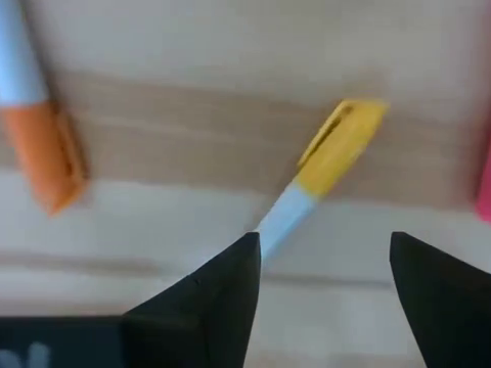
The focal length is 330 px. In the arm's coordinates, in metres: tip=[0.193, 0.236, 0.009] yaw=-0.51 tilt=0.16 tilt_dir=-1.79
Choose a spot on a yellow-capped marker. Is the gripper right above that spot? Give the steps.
Yellow-capped marker: pixel (325, 165)
Where the gripper would land: (318, 208)
Offset right in the image: about 0.001 m
Offset up in the image: about 0.020 m
Image right, in the arm's axes = (cos(yaw), sin(yaw)) = (cos(-0.51), sin(-0.51)) = (0.873, -0.488)
Image up, in the arm's axes = (-sin(yaw), cos(yaw)) = (0.488, 0.873)
Move = offset right * image right + offset up * image up = 0.001 * (0.873, -0.488) + 0.020 * (0.488, 0.873) = (0.011, 0.017) m
Target = tip + move = (0.193, 0.236) + (0.011, 0.017) = (0.204, 0.253) m
Length of the move = sqrt(0.011^2 + 0.017^2) = 0.02025 m
Lined up (within 0.02 m)? 0.02025 >= 0.02, so no
